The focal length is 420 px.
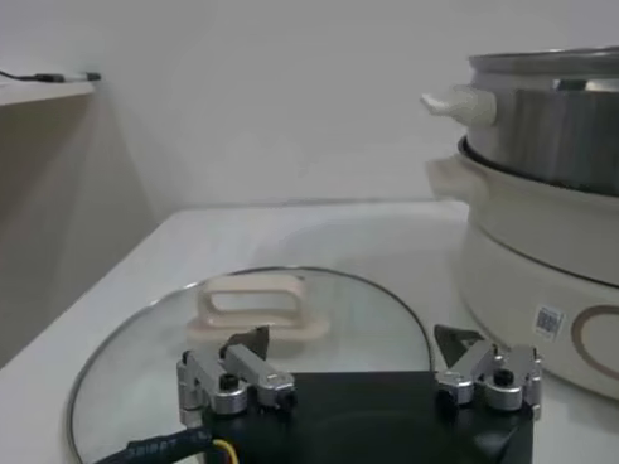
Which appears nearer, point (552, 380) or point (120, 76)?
point (552, 380)

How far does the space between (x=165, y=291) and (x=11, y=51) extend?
1.545 ft

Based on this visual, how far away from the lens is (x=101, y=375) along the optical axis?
34.5cm

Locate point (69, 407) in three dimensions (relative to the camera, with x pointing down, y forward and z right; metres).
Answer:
(0.130, 0.312, -0.176)

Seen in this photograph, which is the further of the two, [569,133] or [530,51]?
[530,51]

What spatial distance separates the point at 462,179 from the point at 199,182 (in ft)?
1.584

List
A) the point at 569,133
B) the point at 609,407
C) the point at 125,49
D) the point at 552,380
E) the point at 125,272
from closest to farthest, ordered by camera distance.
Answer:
1. the point at 569,133
2. the point at 609,407
3. the point at 552,380
4. the point at 125,272
5. the point at 125,49

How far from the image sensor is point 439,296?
410 millimetres

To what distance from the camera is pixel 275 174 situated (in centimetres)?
67.7

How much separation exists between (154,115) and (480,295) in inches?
21.65

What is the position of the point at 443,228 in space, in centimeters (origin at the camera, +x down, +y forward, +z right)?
(-0.4, 55.9, 18.4)

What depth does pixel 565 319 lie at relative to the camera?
0.867 feet

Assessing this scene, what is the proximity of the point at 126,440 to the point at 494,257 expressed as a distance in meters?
0.294

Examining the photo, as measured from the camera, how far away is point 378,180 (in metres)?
0.665

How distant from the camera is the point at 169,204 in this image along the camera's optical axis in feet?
2.336

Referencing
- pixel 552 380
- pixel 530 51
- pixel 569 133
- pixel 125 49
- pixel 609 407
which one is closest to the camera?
pixel 569 133

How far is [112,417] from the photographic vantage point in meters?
0.302

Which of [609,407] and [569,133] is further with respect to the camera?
[609,407]

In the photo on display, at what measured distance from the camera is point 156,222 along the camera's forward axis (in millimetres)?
726

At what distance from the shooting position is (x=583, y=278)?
253 millimetres

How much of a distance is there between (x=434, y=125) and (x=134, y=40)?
46.0 centimetres

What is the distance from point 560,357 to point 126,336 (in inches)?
14.28

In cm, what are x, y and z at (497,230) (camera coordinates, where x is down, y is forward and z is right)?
(-0.1, 30.3, 14.1)
